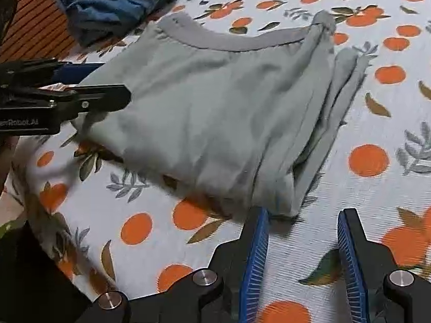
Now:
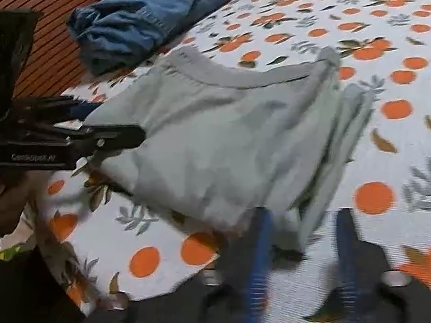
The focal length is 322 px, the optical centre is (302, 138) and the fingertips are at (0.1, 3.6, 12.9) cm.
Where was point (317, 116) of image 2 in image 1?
[311, 79]
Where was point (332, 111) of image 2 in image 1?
[327, 75]
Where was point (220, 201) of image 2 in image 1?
[214, 166]
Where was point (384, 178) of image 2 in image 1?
[378, 142]
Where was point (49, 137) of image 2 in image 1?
[32, 100]
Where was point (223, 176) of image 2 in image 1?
[216, 141]
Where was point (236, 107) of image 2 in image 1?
[229, 70]
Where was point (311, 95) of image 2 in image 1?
[305, 58]
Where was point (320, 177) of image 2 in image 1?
[314, 141]
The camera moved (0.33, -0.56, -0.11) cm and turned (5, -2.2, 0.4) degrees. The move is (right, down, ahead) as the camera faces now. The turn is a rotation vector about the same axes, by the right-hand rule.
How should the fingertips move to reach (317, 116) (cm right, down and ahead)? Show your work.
In image 1: (311, 79)
Lens distortion: small
Without the rotation = (311, 79) rotated by (-5, 2.2, -0.4) degrees = (323, 107)
Parallax in y = 107 - 116 = -9 px, too small to triangulate
Depth by eye ~ 18.6 cm
Right of the camera = (x - centre x) * depth / focal length = (317 - 302) * 18.6 / 322 = 0.9 cm
Down from the camera = (y - centre y) * depth / focal length = (116 - 138) * 18.6 / 322 = -1.3 cm
Offset = (right, down, depth) - fingertips = (0.9, -1.3, 18.6) - (0.1, 3.6, 12.9) = (0.8, -4.9, 5.7) cm
Between the fingers? no
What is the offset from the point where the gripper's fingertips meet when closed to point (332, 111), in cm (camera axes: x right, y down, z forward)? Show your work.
In image 1: (327, 75)
Lens distortion: small
Without the rotation = (327, 75) rotated by (-5, 2.2, -0.4) degrees = (339, 103)
Parallax in y = 103 - 111 = -8 px, too small to triangulate
Depth by eye ~ 19.0 cm
Right of the camera = (x - centre x) * depth / focal length = (332 - 302) * 19.0 / 322 = 1.8 cm
Down from the camera = (y - centre y) * depth / focal length = (111 - 138) * 19.0 / 322 = -1.6 cm
Offset = (right, down, depth) - fingertips = (1.8, -1.6, 19.0) - (0.1, 3.6, 12.9) = (1.7, -5.2, 6.1) cm
Between the fingers? no
